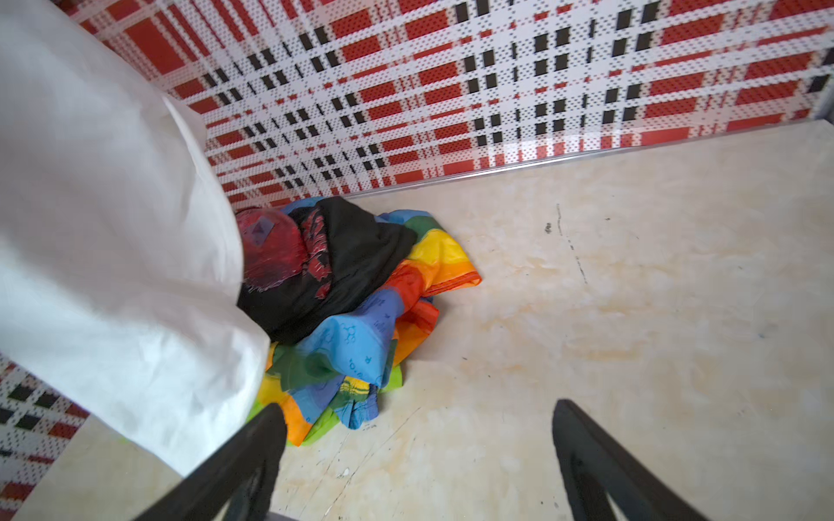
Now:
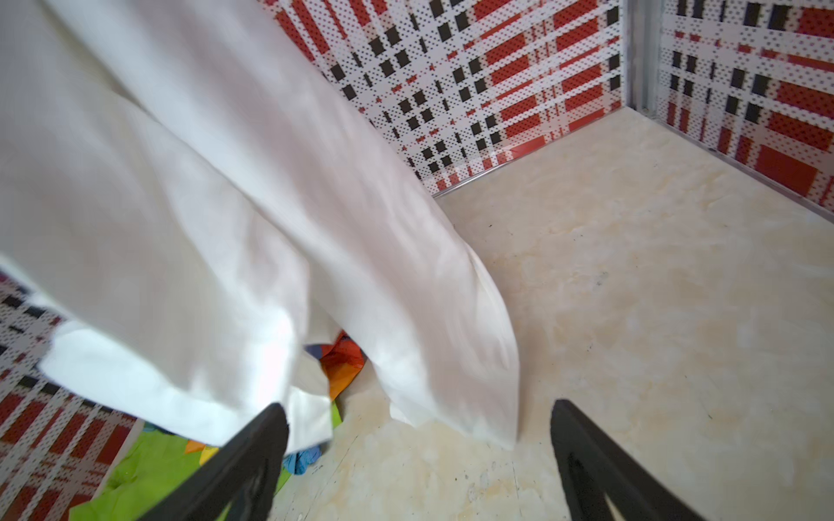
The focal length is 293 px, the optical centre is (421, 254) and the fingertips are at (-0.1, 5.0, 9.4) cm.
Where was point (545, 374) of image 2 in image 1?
[672, 423]
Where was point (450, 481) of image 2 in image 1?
[534, 502]
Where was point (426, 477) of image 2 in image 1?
[503, 486]
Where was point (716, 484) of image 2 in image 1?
out of view
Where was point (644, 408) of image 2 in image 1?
out of view
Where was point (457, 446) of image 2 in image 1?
[546, 466]
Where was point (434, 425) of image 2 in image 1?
[517, 430]
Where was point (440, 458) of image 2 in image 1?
[522, 471]
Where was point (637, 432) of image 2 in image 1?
out of view
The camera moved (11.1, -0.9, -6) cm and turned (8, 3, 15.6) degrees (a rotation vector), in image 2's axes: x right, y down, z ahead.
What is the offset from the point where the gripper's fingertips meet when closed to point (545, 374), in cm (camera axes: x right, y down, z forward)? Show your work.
Match in image 1: (672, 423)
Lens distortion: small
Without the rotation = (672, 423) rotated by (-8, -3, -15.6) degrees = (706, 395)
Disparity in x = 706 - 545 = 161 px
Pixels from centre = 706 - 421 = 285 px
Depth = (focal length * move right - pixels from centre * move ahead) / disparity = (293 * 11.1 - 285 * (-6)) / 161 = (3252.3 - (-1710)) / 161 = 4962.3 / 161 = 30.8 cm
Right of the camera ~ 13.0 cm
Down from the camera ~ 11.9 cm
From the fingertips = (right, down, depth) - fingertips = (13.0, 11.9, 30.8) - (-0.1, 5.0, 9.4) = (13.1, 6.9, 21.4) cm
Would closing now pinch that exact spot? no
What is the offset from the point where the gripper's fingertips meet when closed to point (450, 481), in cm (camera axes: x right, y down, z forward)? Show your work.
Match in image 1: (534, 502)
Lens distortion: small
Without the rotation = (534, 502) rotated by (-8, -3, -15.6) degrees = (605, 529)
Disparity in x = 605 - 450 = 155 px
Pixels from centre = 605 - 421 = 184 px
Depth = (focal length * move right - pixels from centre * move ahead) / disparity = (293 * 11.1 - 184 * (-6)) / 155 = (3252.3 - (-1104)) / 155 = 4356.3 / 155 = 28.1 cm
Right of the camera ~ 2.8 cm
Down from the camera ~ 20.5 cm
From the fingertips = (right, down, depth) - fingertips = (2.8, 20.5, 28.1) - (-0.1, 5.0, 9.4) = (2.9, 15.5, 18.7) cm
Would closing now pinch that exact spot? no
